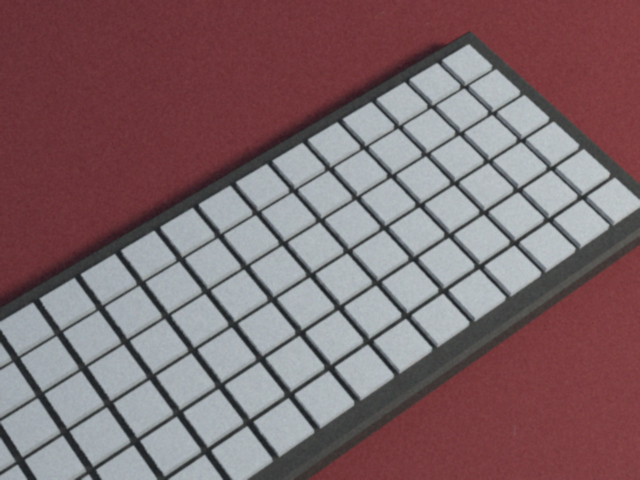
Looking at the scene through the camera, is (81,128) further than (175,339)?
Yes

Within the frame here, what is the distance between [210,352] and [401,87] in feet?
0.508

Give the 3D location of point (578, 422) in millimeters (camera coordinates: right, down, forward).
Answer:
(100, 71, 453)

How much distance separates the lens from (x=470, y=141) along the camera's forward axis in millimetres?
510

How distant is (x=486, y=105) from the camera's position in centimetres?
52.1

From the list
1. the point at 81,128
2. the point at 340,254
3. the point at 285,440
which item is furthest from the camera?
the point at 81,128

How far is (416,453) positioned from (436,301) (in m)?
0.060

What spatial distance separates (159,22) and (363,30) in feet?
0.327

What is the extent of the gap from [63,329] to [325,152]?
0.134 meters

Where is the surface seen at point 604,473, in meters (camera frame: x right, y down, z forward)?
(0.108, 0.088, 0.442)

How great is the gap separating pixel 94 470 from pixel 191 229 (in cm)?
10.8

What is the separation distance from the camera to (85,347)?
1.490 feet

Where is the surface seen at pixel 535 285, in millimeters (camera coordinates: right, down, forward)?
(87, 18, 471)

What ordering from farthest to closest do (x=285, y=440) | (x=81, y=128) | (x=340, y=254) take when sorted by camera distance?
(x=81, y=128) > (x=340, y=254) > (x=285, y=440)

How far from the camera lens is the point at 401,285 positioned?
1.535 ft

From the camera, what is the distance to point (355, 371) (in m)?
0.447

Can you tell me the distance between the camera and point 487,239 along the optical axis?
1.574 ft

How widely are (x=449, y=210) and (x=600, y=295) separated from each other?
72 millimetres

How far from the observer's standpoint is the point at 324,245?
479mm

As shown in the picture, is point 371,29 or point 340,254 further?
point 371,29

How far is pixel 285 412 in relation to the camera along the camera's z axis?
1.438 feet

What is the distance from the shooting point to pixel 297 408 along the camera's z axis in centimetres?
44.2
